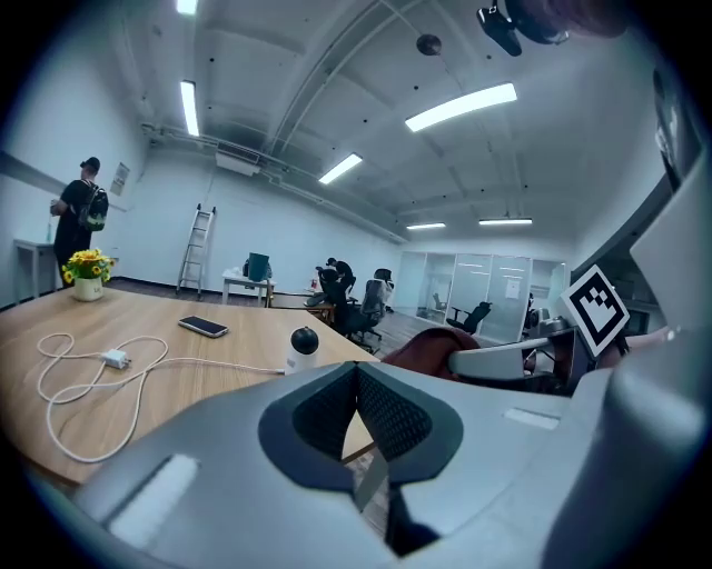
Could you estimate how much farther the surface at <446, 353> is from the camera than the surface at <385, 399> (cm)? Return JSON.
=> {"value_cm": 9}
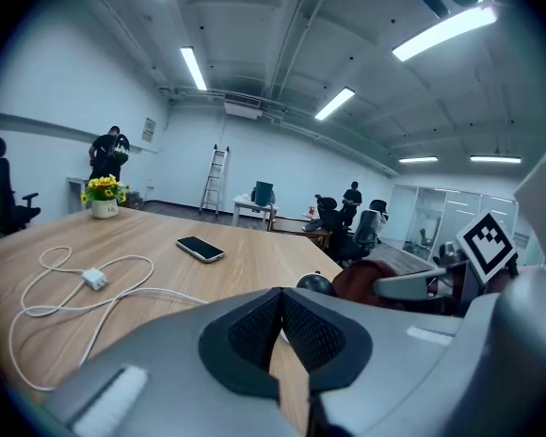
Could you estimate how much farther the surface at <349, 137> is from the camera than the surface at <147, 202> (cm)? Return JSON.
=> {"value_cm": 53}
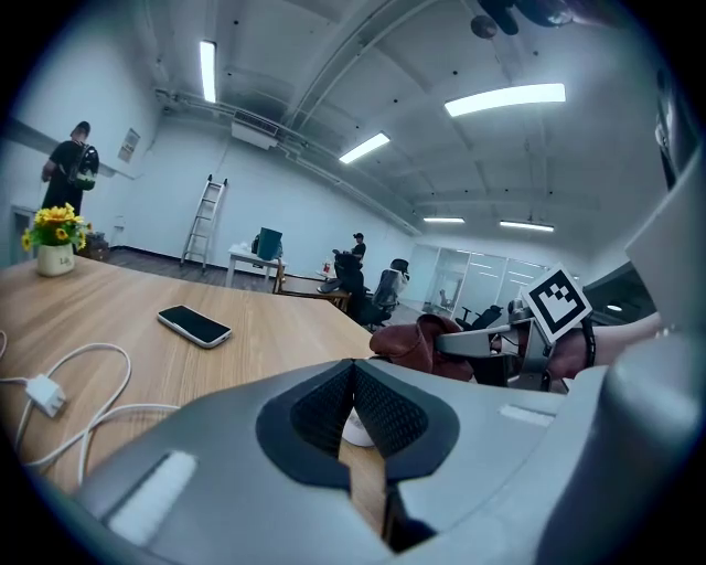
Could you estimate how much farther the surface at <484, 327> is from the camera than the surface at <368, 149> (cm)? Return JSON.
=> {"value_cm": 45}
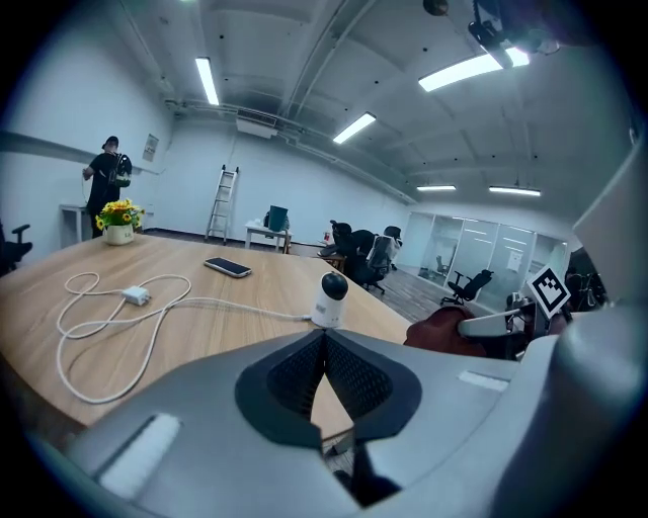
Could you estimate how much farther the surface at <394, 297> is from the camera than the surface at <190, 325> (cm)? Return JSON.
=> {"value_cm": 240}
